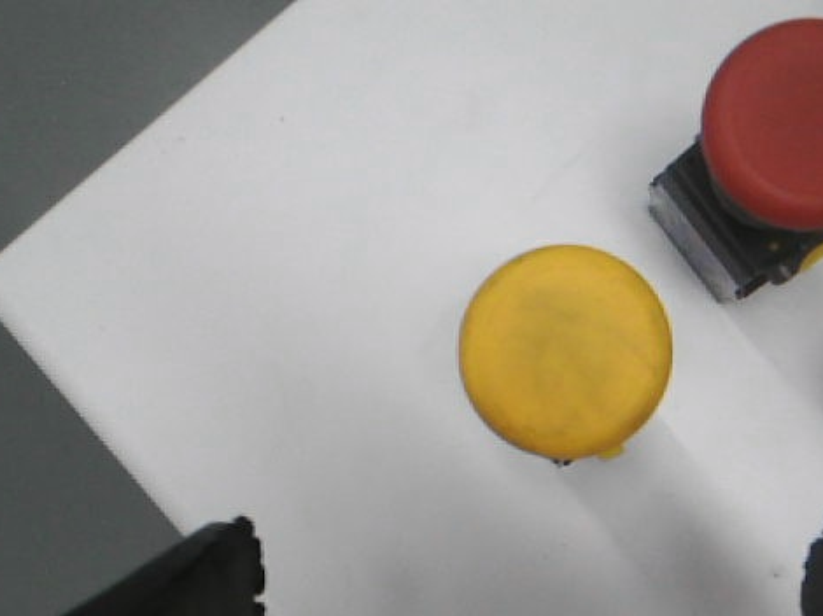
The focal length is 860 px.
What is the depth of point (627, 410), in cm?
14.9
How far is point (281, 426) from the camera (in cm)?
22.4
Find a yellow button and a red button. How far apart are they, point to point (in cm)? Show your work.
Yellow button: pixel (564, 345), depth ≈ 15.0 cm
Red button: pixel (809, 109), depth ≈ 15.3 cm
Gap across the image ≈ 6.0 cm
Depth gap = 15.3 - 15.0 = 0.3 cm
Distance = √(gap across the image² + depth gap²) = √(6.0² + 0.3²) = 6.0 cm
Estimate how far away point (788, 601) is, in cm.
21.8
